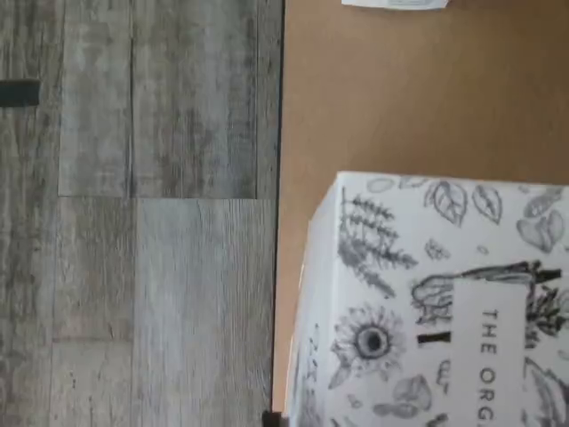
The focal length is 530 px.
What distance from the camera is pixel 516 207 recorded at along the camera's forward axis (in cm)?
11.1

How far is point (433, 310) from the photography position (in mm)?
109

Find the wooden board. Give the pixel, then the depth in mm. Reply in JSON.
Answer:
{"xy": [400, 99], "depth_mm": 299}

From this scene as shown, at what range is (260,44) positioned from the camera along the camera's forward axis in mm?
376

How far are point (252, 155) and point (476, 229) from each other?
0.27 metres

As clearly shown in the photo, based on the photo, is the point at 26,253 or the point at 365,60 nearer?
the point at 365,60

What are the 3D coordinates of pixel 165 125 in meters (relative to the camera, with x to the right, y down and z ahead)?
(-0.087, -0.067, 0.371)

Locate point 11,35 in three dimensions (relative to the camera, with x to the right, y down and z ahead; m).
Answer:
(-0.195, -0.130, 0.373)

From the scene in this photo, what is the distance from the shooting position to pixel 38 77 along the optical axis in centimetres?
37.1

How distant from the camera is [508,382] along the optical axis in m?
0.11

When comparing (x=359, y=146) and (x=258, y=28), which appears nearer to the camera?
(x=359, y=146)

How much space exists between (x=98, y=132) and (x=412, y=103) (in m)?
0.21

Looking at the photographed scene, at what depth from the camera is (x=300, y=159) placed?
11.71 inches

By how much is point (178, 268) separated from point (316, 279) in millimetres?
231

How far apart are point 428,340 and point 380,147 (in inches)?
7.92

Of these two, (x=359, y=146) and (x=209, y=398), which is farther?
(x=209, y=398)

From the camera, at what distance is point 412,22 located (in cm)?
30.1

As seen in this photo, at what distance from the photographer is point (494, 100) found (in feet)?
0.98
